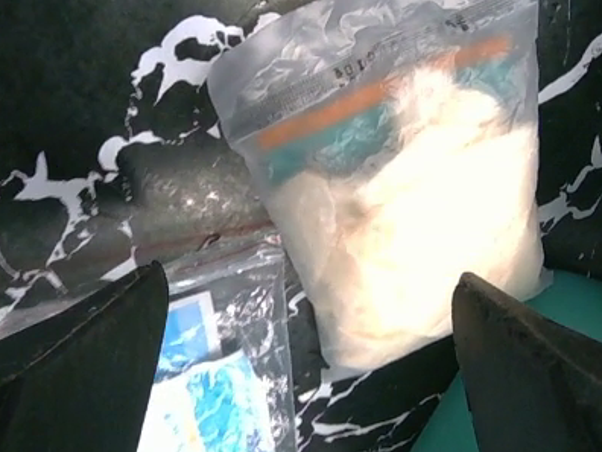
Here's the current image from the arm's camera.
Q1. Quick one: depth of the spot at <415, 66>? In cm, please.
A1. about 15.8 cm

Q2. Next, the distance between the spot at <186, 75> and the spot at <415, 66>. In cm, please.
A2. about 6.1 cm

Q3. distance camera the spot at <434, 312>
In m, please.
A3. about 0.193 m

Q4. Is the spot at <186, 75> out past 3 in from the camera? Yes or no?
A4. yes

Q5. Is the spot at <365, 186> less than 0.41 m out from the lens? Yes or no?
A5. yes

